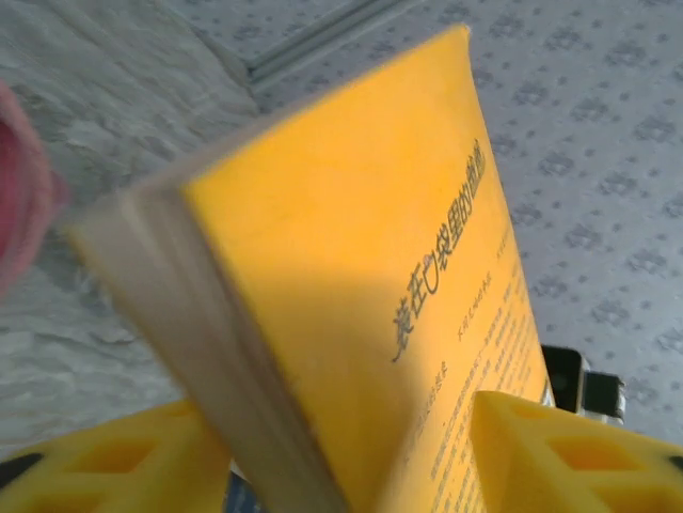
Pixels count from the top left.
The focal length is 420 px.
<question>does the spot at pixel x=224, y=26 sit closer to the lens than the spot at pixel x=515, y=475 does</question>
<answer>no</answer>
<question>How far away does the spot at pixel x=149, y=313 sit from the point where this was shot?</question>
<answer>5.8 centimeters</answer>
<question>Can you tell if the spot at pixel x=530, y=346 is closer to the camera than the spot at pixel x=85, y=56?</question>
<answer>yes</answer>
